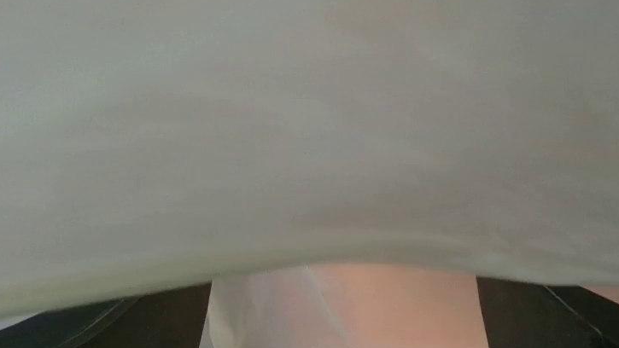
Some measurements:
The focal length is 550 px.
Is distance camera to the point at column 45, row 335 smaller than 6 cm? No
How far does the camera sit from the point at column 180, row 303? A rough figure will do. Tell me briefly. Somewhere near 13 cm.
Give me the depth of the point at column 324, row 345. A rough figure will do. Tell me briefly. Roughly 17 cm from the viewpoint.
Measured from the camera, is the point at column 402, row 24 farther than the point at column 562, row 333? Yes
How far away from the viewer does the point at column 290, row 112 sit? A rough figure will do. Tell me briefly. Approximately 15 cm.
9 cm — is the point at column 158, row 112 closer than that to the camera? No
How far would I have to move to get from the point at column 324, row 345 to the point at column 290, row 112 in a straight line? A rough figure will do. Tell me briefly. Estimated: 7 cm.
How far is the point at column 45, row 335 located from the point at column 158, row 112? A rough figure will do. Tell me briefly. approx 8 cm
